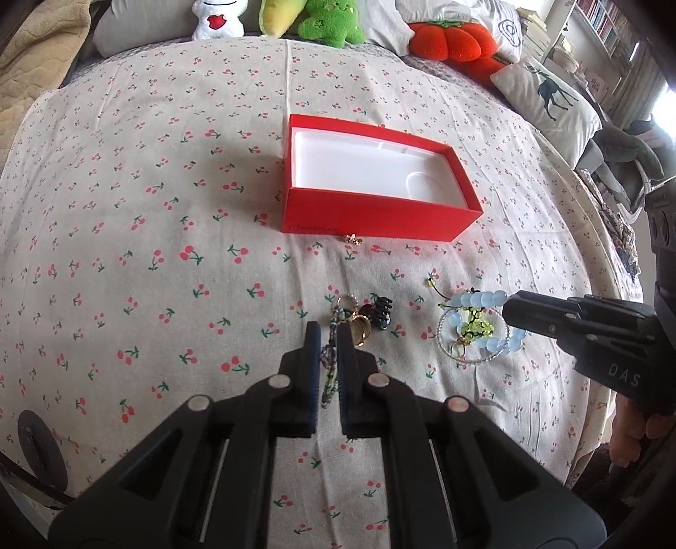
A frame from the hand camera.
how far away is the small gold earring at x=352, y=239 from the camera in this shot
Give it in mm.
I'd say 224 mm.
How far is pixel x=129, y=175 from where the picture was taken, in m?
Approximately 0.20 m.
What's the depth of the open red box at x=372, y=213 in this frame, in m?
It's about 0.20 m away.
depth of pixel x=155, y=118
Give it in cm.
Roughly 23 cm.
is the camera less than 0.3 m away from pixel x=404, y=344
Yes.
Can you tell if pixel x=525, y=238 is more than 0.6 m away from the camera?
No.
